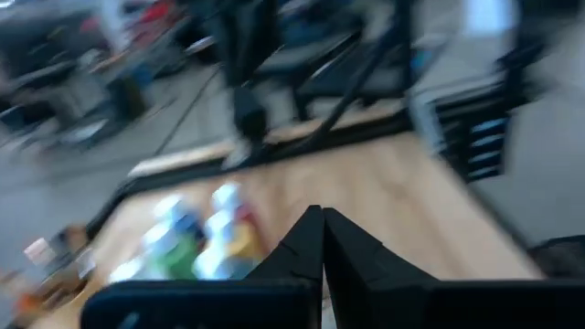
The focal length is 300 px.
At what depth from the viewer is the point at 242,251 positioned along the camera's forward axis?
0.994ft

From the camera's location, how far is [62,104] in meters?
3.820

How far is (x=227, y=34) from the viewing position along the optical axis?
314 millimetres

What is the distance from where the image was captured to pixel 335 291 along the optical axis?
0.085 metres

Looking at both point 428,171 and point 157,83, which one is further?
point 157,83

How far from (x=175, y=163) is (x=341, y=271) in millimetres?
813

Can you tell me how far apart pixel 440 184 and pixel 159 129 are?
379.1 centimetres

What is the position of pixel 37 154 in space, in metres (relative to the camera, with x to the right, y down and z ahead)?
(-3.512, -0.169, 3.995)

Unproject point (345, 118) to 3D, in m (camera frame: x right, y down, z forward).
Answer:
(0.135, -0.132, 0.799)

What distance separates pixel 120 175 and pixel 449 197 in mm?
3104

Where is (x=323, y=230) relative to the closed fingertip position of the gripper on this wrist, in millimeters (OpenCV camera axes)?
(-2, -1, -25)

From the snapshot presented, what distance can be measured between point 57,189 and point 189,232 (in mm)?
3478

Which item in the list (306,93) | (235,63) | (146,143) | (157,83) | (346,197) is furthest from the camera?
(157,83)

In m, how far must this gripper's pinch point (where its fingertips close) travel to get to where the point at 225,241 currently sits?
0.216

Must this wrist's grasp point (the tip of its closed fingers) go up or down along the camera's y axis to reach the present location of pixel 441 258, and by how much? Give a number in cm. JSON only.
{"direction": "down", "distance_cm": 10.2}

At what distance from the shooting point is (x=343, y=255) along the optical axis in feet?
0.243

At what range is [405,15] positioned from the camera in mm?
537

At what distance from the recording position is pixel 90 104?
4067 millimetres

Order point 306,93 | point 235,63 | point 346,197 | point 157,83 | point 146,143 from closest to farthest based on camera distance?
1. point 235,63
2. point 346,197
3. point 306,93
4. point 146,143
5. point 157,83

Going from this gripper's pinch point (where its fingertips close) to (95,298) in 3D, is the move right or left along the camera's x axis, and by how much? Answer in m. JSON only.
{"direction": "left", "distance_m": 0.034}

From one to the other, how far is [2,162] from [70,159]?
1.321 m

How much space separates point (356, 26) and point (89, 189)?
286.8cm

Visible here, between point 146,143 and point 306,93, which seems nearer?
point 306,93

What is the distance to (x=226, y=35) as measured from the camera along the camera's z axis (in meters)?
0.315

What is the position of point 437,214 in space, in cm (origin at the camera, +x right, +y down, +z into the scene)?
(22.1, 7.3, 45.9)

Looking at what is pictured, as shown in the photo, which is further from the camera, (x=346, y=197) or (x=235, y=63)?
(x=346, y=197)

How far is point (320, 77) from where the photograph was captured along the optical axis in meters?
0.868
